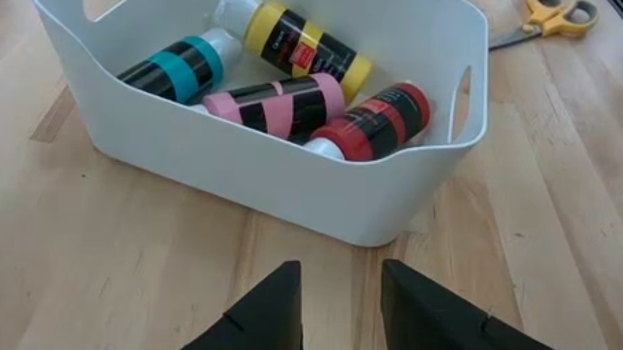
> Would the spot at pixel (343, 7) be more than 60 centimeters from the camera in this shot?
Nope.
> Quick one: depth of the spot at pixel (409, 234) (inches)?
Estimated at 9.3 inches.
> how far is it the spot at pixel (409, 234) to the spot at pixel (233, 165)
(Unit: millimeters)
101 millimeters or so.
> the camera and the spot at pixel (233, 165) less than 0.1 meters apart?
Nope.
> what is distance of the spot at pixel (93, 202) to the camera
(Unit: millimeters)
I'd estimate 212 millimeters.
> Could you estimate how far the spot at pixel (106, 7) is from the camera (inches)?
Approximately 12.7 inches.
